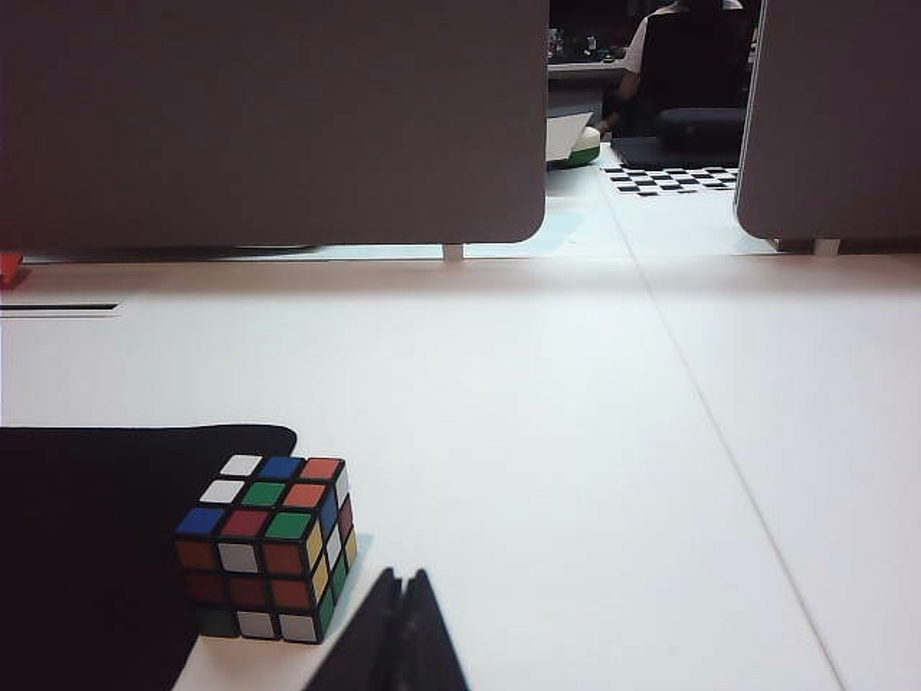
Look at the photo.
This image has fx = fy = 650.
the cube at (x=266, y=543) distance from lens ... 26.5 cm.
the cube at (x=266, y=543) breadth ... 8.6 cm.
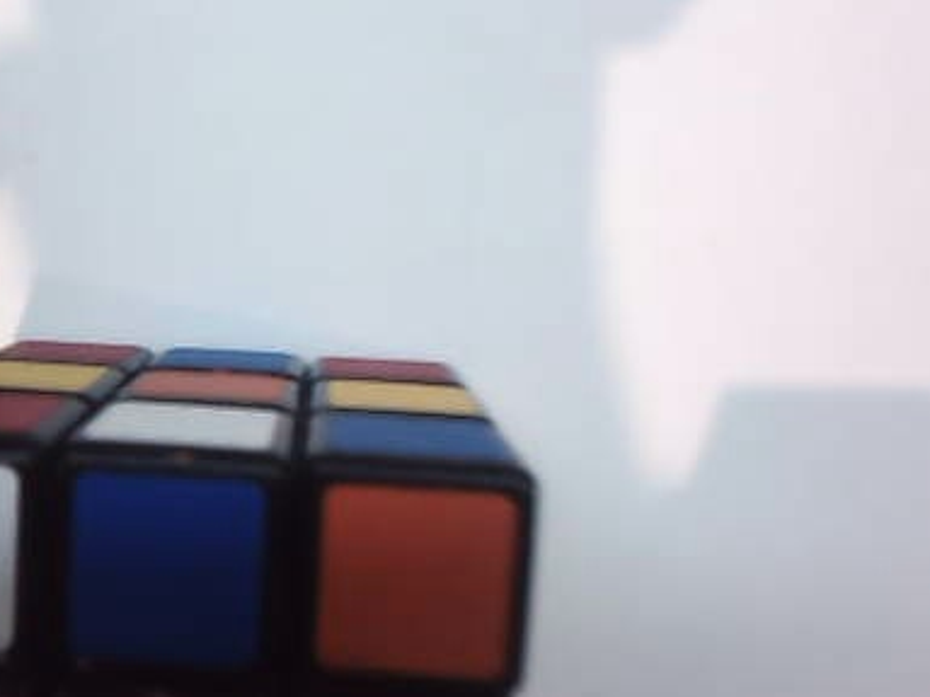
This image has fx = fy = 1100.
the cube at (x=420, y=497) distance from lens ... 8.5 cm.
